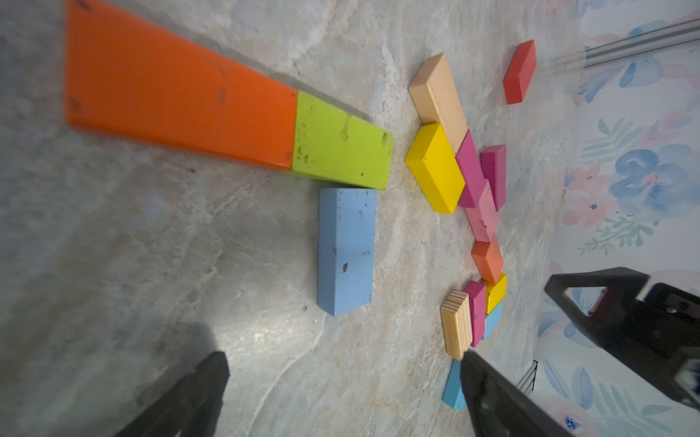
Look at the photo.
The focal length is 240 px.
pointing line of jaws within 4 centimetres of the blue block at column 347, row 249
yep
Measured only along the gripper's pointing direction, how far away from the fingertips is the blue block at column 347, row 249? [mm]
38
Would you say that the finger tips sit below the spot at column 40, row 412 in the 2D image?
nope
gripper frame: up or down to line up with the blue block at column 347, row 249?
up
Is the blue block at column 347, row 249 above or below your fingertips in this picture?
above
